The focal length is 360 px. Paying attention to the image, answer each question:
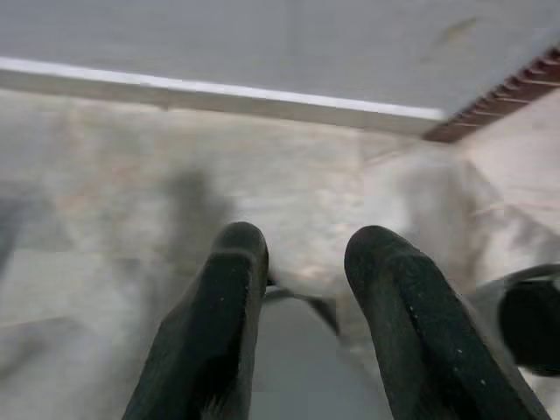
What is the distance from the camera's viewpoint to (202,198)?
64.9 cm

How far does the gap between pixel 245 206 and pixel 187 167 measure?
0.417ft

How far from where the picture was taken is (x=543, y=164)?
71.8 cm

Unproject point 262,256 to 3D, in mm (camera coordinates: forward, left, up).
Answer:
(89, 5, -12)

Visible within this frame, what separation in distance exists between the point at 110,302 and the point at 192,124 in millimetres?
348

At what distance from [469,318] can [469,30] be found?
0.43 metres

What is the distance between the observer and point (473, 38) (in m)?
0.41

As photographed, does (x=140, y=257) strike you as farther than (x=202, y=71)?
Yes

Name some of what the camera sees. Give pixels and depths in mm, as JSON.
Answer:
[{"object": "floor", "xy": [115, 174], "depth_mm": 641}]

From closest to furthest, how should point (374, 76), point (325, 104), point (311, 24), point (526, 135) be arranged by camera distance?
point (311, 24) → point (374, 76) → point (325, 104) → point (526, 135)

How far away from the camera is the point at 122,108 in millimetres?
649

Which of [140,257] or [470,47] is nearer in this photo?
[470,47]

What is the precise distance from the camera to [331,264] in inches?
25.93

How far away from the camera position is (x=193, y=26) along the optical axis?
0.43 metres

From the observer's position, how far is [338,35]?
16.57 inches

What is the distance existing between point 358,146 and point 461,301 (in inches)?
25.02

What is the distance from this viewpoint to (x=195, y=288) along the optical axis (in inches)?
2.52

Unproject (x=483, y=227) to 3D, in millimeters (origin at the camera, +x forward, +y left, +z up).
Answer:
(687, -392, -35)
